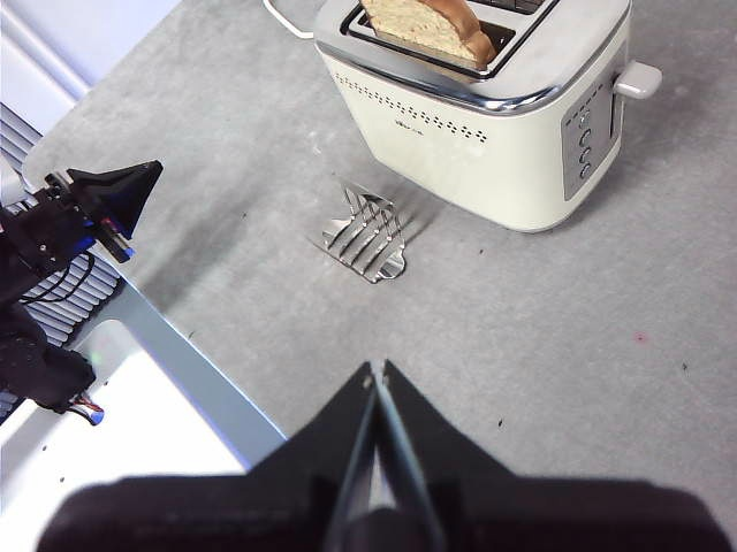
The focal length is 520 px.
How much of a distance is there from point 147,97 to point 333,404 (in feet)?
2.793

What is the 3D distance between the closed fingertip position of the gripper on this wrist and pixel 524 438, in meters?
0.331

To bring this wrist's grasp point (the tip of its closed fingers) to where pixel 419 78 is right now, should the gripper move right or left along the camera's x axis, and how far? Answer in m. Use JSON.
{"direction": "right", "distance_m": 0.030}

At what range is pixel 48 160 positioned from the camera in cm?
82.7

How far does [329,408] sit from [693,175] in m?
0.485

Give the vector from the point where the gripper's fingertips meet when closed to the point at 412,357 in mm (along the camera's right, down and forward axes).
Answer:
(31, 47, 355)

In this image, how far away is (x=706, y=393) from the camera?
388 mm

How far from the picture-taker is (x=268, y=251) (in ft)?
1.950

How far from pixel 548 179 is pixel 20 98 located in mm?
1368

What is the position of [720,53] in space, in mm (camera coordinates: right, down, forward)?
(342, -221, 518)

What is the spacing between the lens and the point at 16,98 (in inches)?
49.70

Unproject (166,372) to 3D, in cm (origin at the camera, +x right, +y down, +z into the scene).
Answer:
(-23.1, 10.7, 57.0)

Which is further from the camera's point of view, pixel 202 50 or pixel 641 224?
pixel 202 50

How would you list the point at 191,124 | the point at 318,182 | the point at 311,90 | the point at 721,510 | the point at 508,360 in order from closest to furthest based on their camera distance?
1. the point at 721,510
2. the point at 508,360
3. the point at 318,182
4. the point at 311,90
5. the point at 191,124

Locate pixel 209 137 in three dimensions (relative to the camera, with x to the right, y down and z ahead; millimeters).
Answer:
(-234, -191, 725)

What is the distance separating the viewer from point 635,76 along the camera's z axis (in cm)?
37.5

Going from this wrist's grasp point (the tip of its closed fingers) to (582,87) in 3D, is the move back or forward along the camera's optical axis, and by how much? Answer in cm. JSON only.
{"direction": "forward", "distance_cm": 23.4}

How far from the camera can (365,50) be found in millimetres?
419

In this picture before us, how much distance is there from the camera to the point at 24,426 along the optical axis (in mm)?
592

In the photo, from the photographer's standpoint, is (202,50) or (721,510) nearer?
(721,510)

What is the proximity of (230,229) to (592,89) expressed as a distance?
1.403 feet

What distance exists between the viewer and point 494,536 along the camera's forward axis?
5.3cm

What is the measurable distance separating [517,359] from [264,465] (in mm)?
392

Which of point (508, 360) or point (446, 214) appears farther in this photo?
point (446, 214)

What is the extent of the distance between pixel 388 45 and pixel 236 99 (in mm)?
396

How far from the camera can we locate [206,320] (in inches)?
22.68

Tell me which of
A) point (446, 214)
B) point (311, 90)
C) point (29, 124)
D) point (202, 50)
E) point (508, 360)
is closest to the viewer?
point (508, 360)
